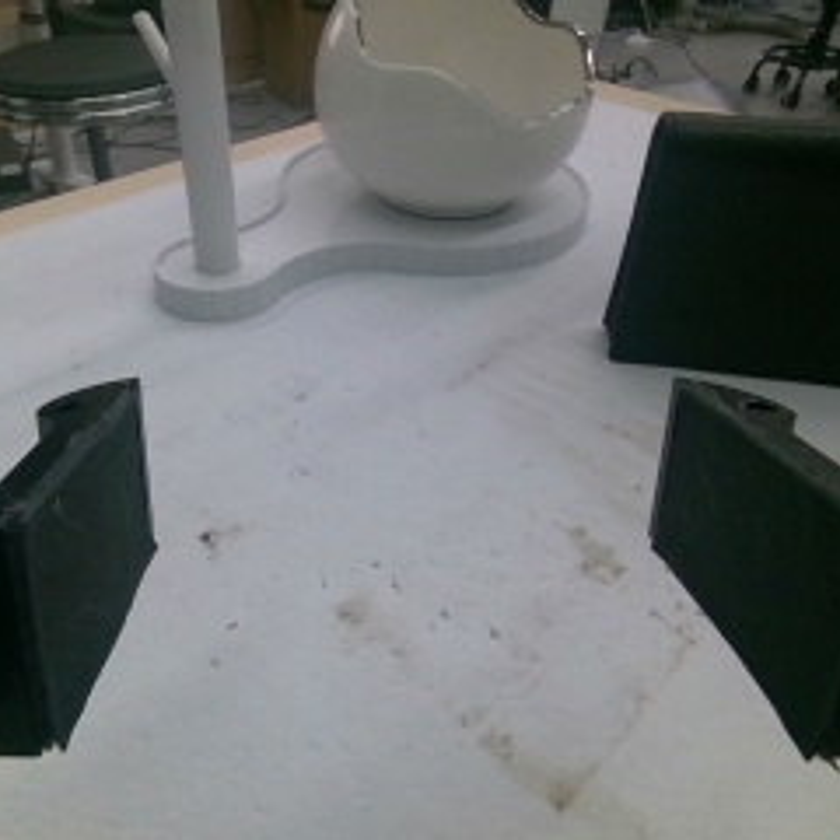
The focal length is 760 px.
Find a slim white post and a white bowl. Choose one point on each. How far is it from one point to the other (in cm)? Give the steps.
Slim white post: pixel (194, 64), depth ≈ 28.5 cm
White bowl: pixel (453, 131), depth ≈ 33.0 cm
Offset across the image ≈ 10.4 cm
Depth offset = 33.0 − 28.5 = 4.5 cm
Distance = √(offset across the image² + depth offset²) = √(10.4² + 4.5²) = 11.3 cm
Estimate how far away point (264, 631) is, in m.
0.206
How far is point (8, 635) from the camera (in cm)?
7.4
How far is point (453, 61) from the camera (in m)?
0.400
